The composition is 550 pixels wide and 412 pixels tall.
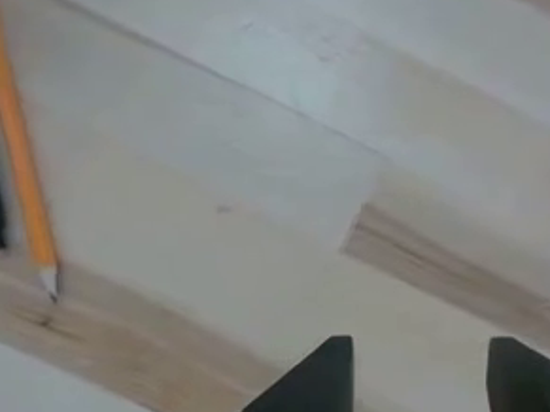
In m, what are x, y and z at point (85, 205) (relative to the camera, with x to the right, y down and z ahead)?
(-0.074, 0.000, 0.259)

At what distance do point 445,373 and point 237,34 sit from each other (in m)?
0.165

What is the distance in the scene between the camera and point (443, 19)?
0.261 metres

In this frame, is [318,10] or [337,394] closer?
[337,394]

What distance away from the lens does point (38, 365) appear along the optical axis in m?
0.252

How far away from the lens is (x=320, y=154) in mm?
257

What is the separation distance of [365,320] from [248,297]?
0.160 ft

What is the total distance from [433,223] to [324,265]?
4.9cm

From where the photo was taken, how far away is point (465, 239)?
0.820 feet

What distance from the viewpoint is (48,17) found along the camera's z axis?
268 millimetres

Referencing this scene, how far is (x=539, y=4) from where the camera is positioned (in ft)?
0.852

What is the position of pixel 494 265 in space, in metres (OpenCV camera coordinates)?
(0.093, 0.025, 0.248)

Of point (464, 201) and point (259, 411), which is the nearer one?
point (259, 411)

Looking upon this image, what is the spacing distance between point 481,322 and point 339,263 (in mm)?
65

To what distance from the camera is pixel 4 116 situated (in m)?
0.262

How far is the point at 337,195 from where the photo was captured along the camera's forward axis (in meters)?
0.254

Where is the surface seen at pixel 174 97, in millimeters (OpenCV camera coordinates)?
(-39, -44, 262)

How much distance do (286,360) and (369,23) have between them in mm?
145

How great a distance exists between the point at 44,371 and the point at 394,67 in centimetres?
18.8

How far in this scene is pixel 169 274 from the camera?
0.254 meters

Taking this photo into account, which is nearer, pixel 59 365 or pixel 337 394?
pixel 337 394
